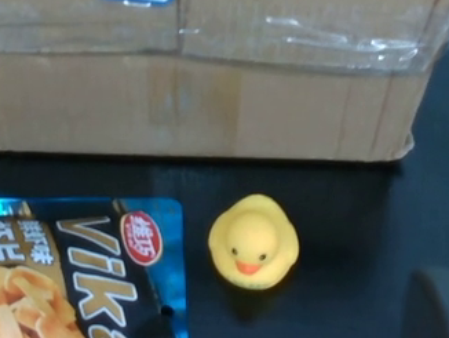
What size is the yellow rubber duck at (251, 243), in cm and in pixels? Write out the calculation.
Physical size ~ 4.6 cm
Endpoints: (227, 209), (279, 282)
Apparent size = sqrt((279 - 227)**2 + (282 - 209)**2) = 90 px
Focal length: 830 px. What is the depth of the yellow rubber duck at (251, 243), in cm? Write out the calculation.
Depth = focal length * physical size / apparent size = 830 * 4.6 / 90 = 42.4 cm
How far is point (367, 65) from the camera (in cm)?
42.2
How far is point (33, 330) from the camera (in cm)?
40.0
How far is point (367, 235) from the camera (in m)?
0.471
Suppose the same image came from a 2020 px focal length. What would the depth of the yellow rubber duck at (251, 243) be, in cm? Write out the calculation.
Depth = focal length * physical size / apparent size = 2020 * 4.6 / 90 = 103.2 cm
